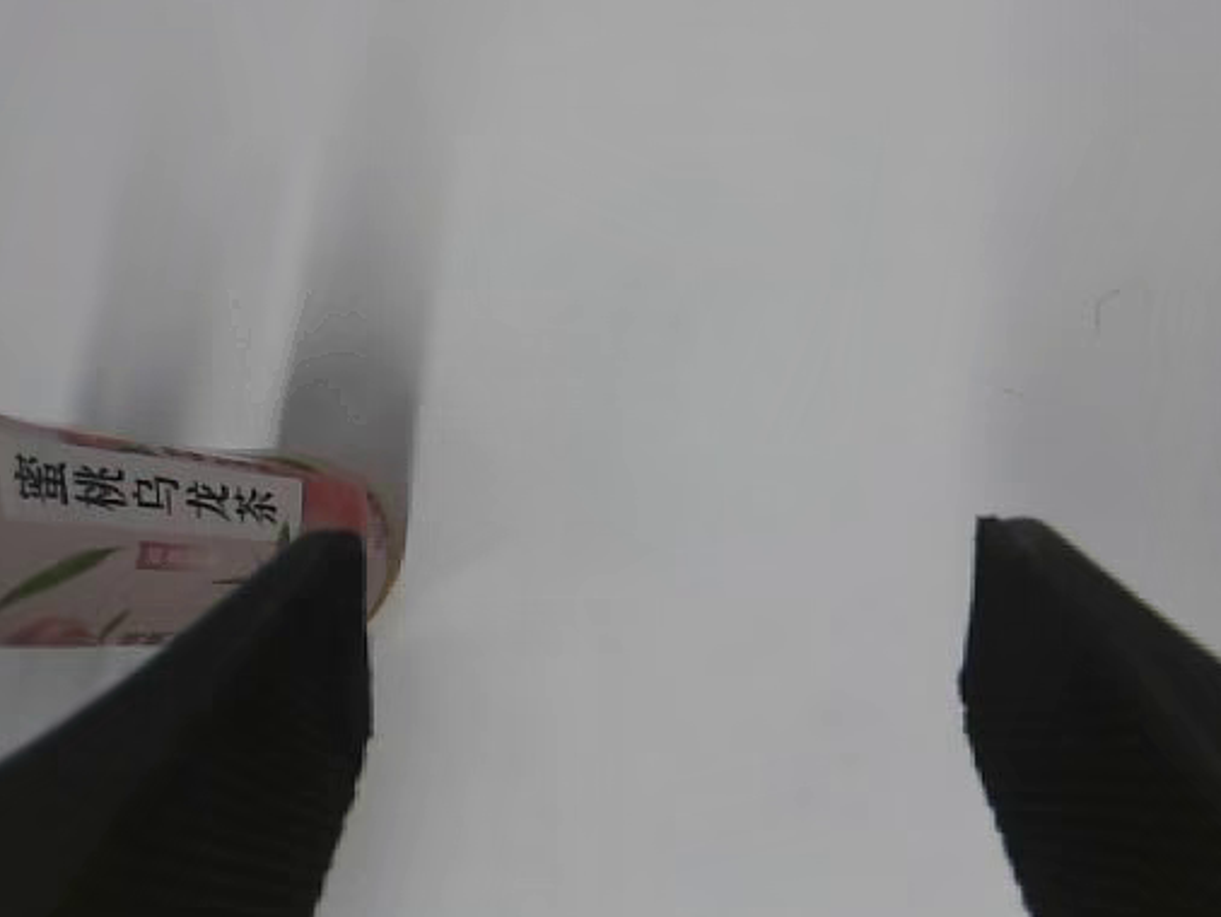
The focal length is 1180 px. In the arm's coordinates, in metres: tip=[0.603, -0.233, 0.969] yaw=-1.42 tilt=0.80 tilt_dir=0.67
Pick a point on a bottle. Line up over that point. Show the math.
Bottle: pixel (51, 536)
Spot straight below the gripper: (1015, 638)
Offset right in the image ≈ -0.208 m
Offset up in the image ≈ 0.027 m
Image right, in the arm's axes = (cos(yaw), sin(yaw)) = (cos(-1.42), sin(-1.42)) = (0.150, -0.989)
Image up, in the arm's axes = (-sin(yaw), cos(yaw)) = (0.989, 0.150)
Move = offset right × image right + offset up × image up = -0.208 × (0.150, -0.989) + 0.027 × (0.989, 0.150) = (-0.004, 0.210) m
Goal = tip + move = (0.603, -0.233) + (-0.004, 0.210) = (0.599, -0.023) m
Length of the move = √((-0.004)² + 0.210²) = 0.210 m
Lined up to begin with (within 0.02 m)? 0.210 ≥ 0.02, so no
